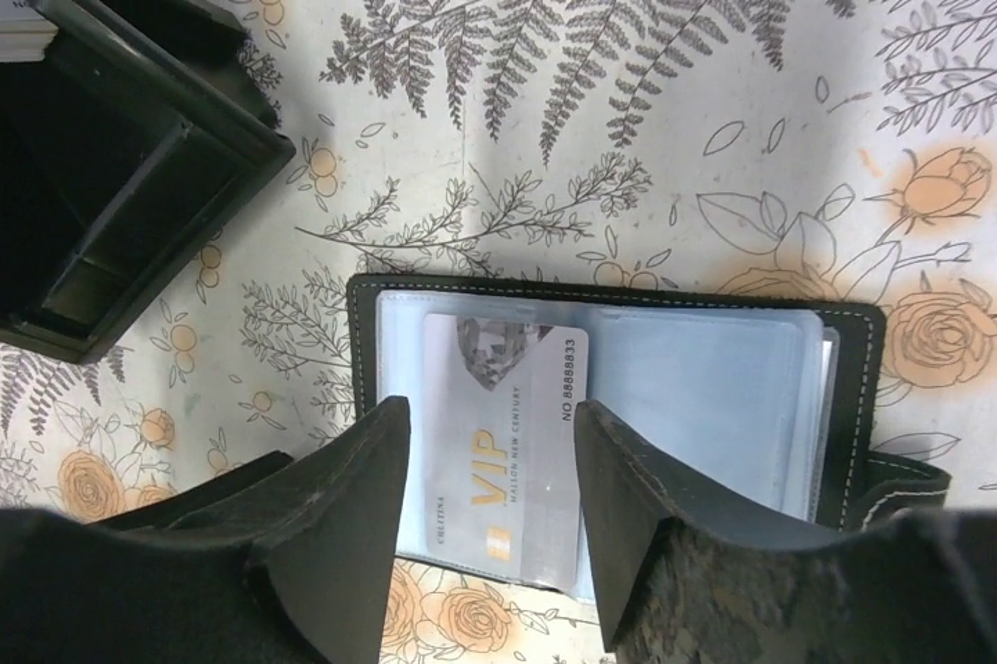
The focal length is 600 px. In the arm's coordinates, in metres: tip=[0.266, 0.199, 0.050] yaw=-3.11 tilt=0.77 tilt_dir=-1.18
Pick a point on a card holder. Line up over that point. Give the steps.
Card holder: pixel (861, 483)
Where the gripper would land: (534, 377)
Gap right in the image ≈ 0.093 m
Gap up in the image ≈ -0.025 m
Image right, in the arm's axes = (cos(yaw), sin(yaw)) = (cos(-3.11), sin(-3.11)) = (-1.000, -0.032)
Image up, in the arm's axes = (-sin(yaw), cos(yaw)) = (0.032, -1.000)
Move = gap right · image right + gap up · image up = 0.093 · (-1.000, -0.032) + (-0.025) · (0.032, -1.000) = (-0.094, 0.022) m
New position = tip + move = (0.266, 0.199) + (-0.094, 0.022) = (0.172, 0.221) m
Distance to move = √((-0.094)² + 0.022²) = 0.097 m
Lined up already (within 0.02 m)? 0.097 ≥ 0.02, so no
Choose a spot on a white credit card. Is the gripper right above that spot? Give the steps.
White credit card: pixel (503, 367)
Where the gripper would land: (534, 377)
Gap right in the image ≈ -0.011 m
Gap up in the image ≈ 0.002 m
Image right, in the arm's axes = (cos(yaw), sin(yaw)) = (cos(-3.11), sin(-3.11)) = (-1.000, -0.032)
Image up, in the arm's axes = (-sin(yaw), cos(yaw)) = (0.032, -1.000)
Move = gap right · image right + gap up · image up = -0.011 · (-1.000, -0.032) + 0.002 · (0.032, -1.000) = (0.011, -0.002) m
New position = tip + move = (0.266, 0.199) + (0.011, -0.002) = (0.277, 0.197) m
Distance to move = √(0.011² + (-0.002)²) = 0.011 m
Lined up (within 0.02 m)? 0.011 < 0.02, so yes
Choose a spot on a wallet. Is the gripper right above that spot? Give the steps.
Wallet: pixel (706, 374)
Where the gripper would land: (534, 377)
Gap right in the image ≈ 0.050 m
Gap up in the image ≈ 0.004 m
Image right, in the arm's axes = (cos(yaw), sin(yaw)) = (cos(-3.11), sin(-3.11)) = (-1.000, -0.032)
Image up, in the arm's axes = (-sin(yaw), cos(yaw)) = (0.032, -1.000)
Move = gap right · image right + gap up · image up = 0.050 · (-1.000, -0.032) + 0.004 · (0.032, -1.000) = (-0.050, -0.006) m
New position = tip + move = (0.266, 0.199) + (-0.050, -0.006) = (0.216, 0.193) m
Distance to move = √((-0.050)² + (-0.006)²) = 0.050 m
Lined up (within 0.02 m)? 0.050 ≥ 0.02, so no
